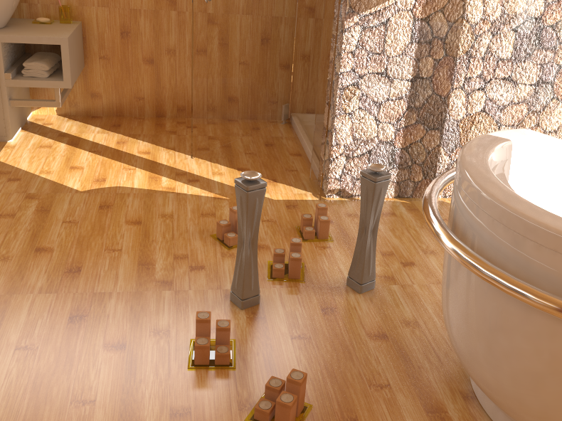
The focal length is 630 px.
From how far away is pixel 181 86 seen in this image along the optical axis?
3.93 metres

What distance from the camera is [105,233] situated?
2580 mm

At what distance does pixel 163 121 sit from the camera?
12.9 ft

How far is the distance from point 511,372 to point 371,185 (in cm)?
83

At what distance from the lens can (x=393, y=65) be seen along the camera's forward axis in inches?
109

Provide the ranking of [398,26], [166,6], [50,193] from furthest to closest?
[166,6]
[50,193]
[398,26]

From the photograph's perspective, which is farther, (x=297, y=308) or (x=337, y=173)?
(x=337, y=173)

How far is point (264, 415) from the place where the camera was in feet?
5.51

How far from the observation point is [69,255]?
7.89 ft

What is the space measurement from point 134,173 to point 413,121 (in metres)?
1.38

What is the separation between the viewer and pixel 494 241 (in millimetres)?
1426

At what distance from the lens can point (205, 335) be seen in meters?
1.91

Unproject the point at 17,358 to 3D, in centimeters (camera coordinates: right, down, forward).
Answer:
(-77, 43, 186)

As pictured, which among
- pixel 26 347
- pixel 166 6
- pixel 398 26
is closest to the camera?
pixel 26 347

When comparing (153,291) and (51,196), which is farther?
(51,196)

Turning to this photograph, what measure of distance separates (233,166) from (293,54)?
1.00 metres

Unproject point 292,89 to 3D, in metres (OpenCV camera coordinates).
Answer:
(0.08, -0.77, 4.04)

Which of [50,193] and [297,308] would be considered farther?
[50,193]

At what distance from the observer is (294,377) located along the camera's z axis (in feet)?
5.51

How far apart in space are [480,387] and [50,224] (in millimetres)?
1810

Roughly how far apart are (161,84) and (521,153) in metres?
2.60

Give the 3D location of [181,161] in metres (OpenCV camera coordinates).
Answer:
(-0.53, -0.26, 3.35)

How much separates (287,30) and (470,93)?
1335 mm
